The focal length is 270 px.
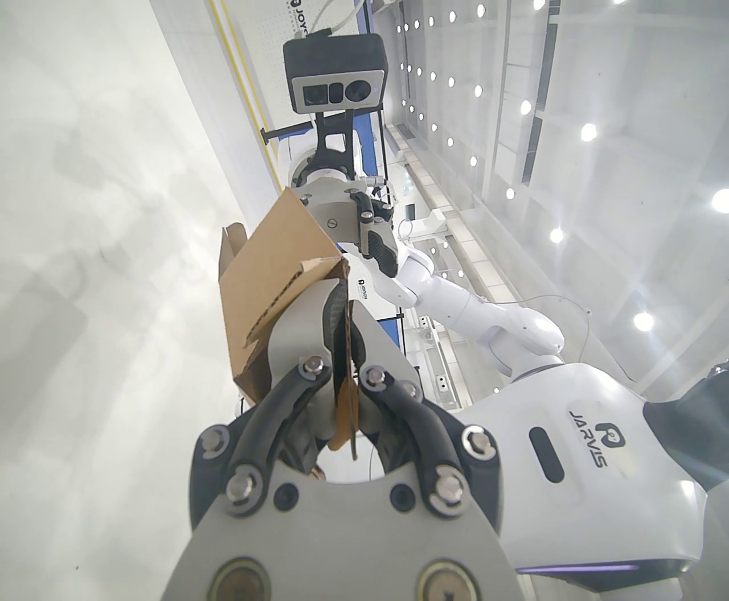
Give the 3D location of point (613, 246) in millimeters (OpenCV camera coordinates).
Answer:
(3379, -747, 3275)

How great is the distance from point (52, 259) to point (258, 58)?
3.027m

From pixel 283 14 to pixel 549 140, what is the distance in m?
3.849

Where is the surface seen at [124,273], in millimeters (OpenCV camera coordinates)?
(-233, -33, 274)

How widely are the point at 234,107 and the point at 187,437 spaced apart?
261.9 cm

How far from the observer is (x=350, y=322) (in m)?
0.113

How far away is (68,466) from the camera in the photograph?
187 mm

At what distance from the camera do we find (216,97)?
6.054 ft

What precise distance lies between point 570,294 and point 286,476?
529.7 cm

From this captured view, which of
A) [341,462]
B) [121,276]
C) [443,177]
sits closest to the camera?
[121,276]

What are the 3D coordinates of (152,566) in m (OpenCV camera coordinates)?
(-0.187, 0.250, 0.234)

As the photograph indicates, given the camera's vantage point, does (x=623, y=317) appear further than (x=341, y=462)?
Yes

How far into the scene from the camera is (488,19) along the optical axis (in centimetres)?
397.8

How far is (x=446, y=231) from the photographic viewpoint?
6.341 m

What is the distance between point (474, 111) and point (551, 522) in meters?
6.509

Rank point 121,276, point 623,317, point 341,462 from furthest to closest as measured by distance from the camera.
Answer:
point 623,317
point 341,462
point 121,276

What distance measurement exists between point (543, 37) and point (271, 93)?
3.835 metres

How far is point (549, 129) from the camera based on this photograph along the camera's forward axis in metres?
3.701

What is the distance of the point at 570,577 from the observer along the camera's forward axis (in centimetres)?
30.2

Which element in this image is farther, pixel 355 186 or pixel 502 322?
pixel 502 322

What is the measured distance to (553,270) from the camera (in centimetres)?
431.4

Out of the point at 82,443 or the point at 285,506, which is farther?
the point at 82,443

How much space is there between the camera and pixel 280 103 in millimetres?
2534
